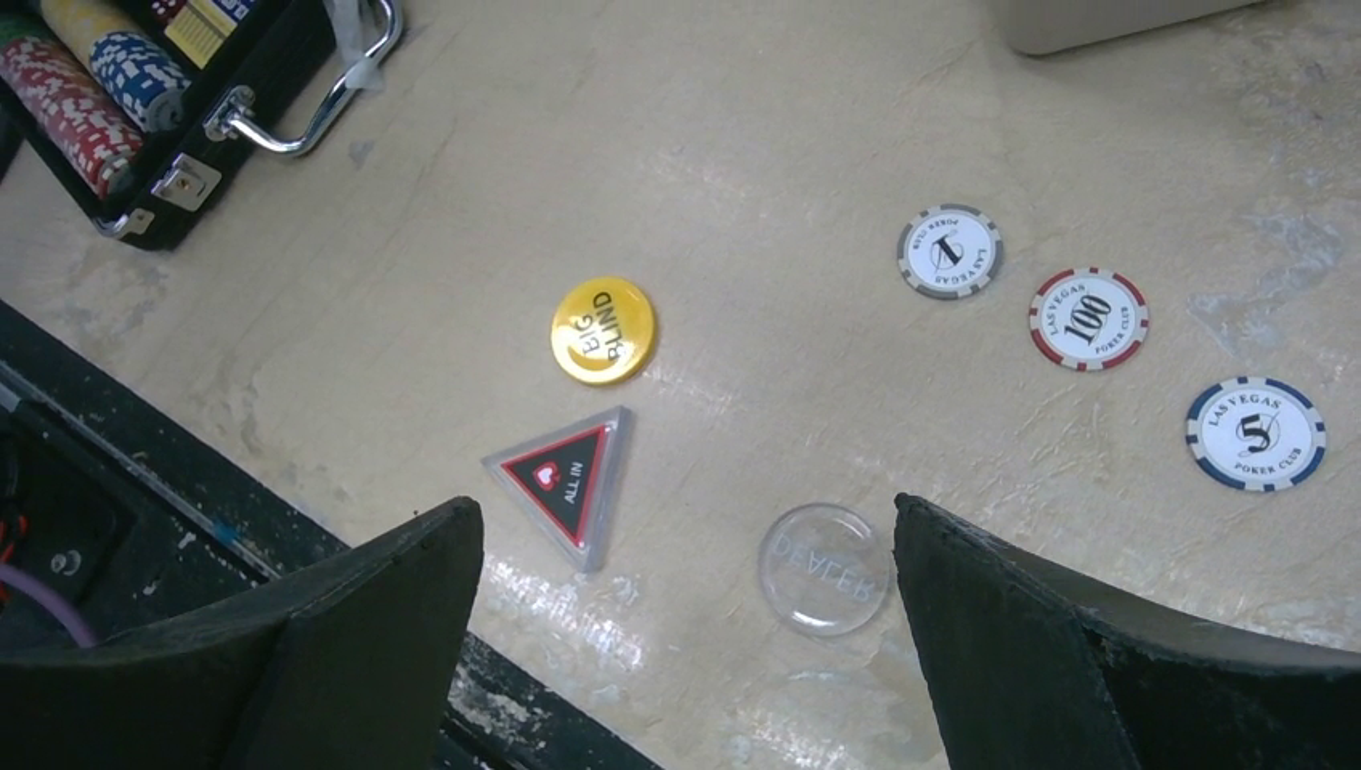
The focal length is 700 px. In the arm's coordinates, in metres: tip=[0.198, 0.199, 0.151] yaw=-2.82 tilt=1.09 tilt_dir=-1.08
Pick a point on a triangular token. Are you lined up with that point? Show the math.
Triangular token: at (554, 472)
Going straight down, the gripper lands at: (793, 544)
Error right in the image ≈ -0.101 m
Error up in the image ≈ 0.032 m
Image right, in the arm's axes = (cos(yaw), sin(yaw)) = (cos(-2.82), sin(-2.82)) = (-0.949, -0.316)
Image up, in the arm's axes = (-sin(yaw), cos(yaw)) = (0.316, -0.949)
Move = error right × image right + error up × image up = -0.101 × (-0.949, -0.316) + 0.032 × (0.316, -0.949) = (0.106, 0.002) m
Goal = tip + move = (0.198, 0.199) + (0.106, 0.002) = (0.304, 0.201) m
Length of the move = √(0.106² + 0.002²) = 0.106 m
Lined up (within 0.02 m)? 0.106 ≥ 0.02, so no
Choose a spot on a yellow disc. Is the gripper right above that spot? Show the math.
Yellow disc: at (602, 320)
Going straight down, the gripper lands at: (793, 544)
Error right in the image ≈ -0.081 m
Error up in the image ≈ 0.100 m
Image right, in the arm's axes = (cos(yaw), sin(yaw)) = (cos(-2.82), sin(-2.82)) = (-0.949, -0.316)
Image up, in the arm's axes = (-sin(yaw), cos(yaw)) = (0.316, -0.949)
Move = error right × image right + error up × image up = -0.081 × (-0.949, -0.316) + 0.100 × (0.316, -0.949) = (0.108, -0.069) m
Goal = tip + move = (0.198, 0.199) + (0.108, -0.069) = (0.306, 0.130) m
Length of the move = √(0.108² + (-0.069)²) = 0.128 m
Lined up (within 0.02 m)? 0.128 ≥ 0.02, so no
